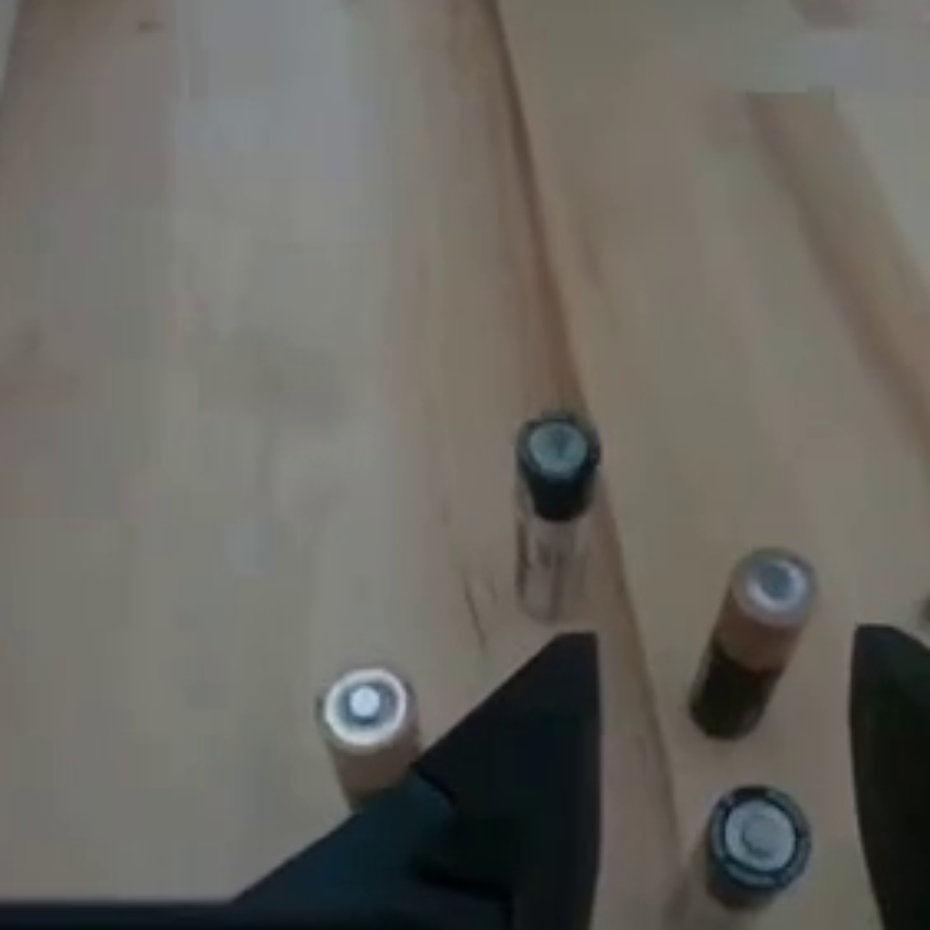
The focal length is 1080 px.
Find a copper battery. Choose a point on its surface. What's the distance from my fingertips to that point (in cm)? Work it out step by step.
Where the fingertips would meet: pixel (705, 676), depth ≈ 10.9 cm
Copper battery: pixel (371, 704), depth ≈ 14.8 cm
Forward = object depth - fingertip depth = 14.8 - 10.9 = 3.9 cm
Right of the fingertips ≈ -4.2 cm
Down from the fingertips ≈ 1.1 cm
Distance = sqrt(forward^2 + right^2 + down^2) = sqrt(3.9^2 + (-4.2)^2 + 1.1^2) = 5.8 cm
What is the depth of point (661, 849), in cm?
18.8
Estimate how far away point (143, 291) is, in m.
0.250
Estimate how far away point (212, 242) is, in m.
0.259
